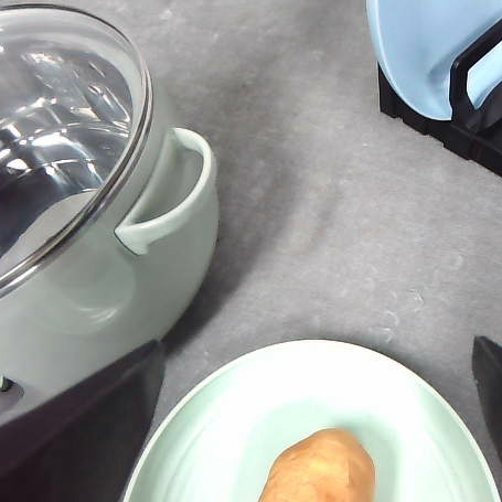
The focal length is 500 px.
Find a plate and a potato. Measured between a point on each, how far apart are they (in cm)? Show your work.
Plate: at (214, 449), depth ≈ 30.0 cm
Potato: at (327, 468), depth ≈ 24.0 cm
Offset across the image ≈ 6.8 cm
Depth offset = 30.0 - 24.0 = 6.0 cm
Total distance = √(offset across the image² + depth offset²) = √(6.8² + 6.0²) = 9.1 cm
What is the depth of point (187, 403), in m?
0.295
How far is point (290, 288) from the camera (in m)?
0.355
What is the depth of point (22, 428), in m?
0.082
